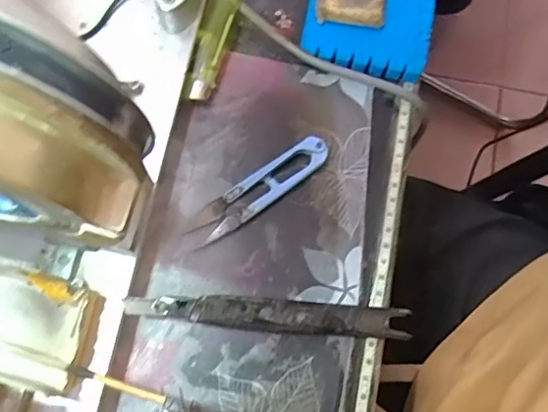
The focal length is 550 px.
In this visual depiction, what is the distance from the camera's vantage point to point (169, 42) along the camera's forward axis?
0.34 m

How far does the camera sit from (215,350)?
315 mm

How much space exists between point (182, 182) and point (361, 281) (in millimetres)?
127

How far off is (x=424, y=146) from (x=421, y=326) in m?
0.79

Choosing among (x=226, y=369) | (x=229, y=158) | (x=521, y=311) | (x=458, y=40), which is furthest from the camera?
(x=458, y=40)

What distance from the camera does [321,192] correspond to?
34.6 cm

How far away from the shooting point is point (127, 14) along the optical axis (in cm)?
34.7

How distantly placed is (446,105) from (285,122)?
0.83 m

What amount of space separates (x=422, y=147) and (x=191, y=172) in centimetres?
91.2

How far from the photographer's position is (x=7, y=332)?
0.29 meters

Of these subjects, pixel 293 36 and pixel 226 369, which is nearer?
pixel 226 369

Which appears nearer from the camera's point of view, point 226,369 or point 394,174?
point 226,369

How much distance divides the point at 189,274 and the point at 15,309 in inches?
3.89

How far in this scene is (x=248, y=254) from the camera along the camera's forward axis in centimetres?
33.2

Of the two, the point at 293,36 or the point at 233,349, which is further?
the point at 293,36

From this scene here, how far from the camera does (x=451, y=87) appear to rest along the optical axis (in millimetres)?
1097

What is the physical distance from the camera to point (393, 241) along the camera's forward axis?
343 mm

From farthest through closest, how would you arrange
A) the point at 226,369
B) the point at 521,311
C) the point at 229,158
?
the point at 521,311 > the point at 229,158 > the point at 226,369

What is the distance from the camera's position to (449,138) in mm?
1142

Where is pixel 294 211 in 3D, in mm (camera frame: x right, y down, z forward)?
(12, 4, 341)

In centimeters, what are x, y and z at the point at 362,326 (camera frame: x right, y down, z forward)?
(5.1, 7.0, 31.5)

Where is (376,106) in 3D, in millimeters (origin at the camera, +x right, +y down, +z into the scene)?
(68, -66, 371)

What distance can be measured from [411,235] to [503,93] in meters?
0.78
